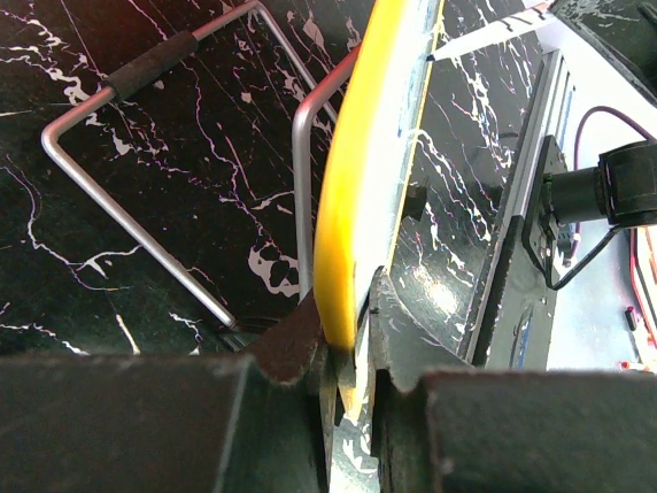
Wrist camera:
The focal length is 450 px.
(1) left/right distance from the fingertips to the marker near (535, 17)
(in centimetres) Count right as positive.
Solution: 8.6
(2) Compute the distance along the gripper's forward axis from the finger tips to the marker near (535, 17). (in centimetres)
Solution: 12.9
